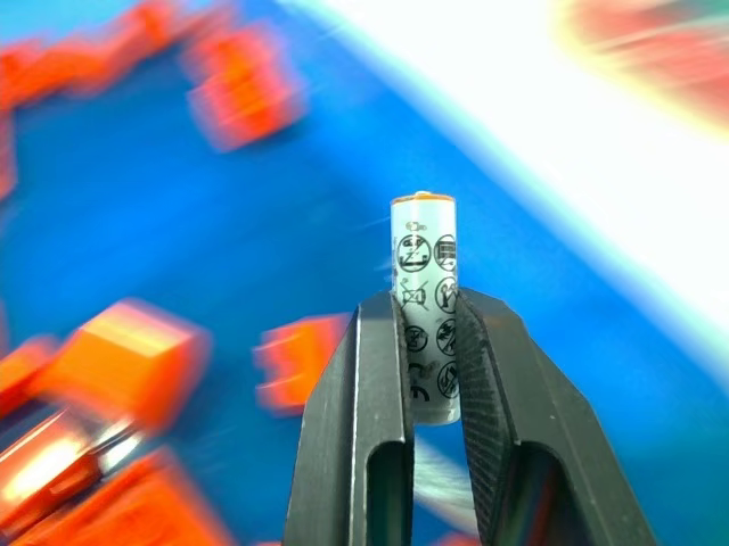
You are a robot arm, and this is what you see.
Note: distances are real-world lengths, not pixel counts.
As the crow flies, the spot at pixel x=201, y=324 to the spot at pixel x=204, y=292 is 1.5 cm.
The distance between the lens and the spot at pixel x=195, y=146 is 22.3 cm.
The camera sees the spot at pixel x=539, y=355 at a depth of 7.0 cm.
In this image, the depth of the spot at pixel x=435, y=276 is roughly 9.2 cm.
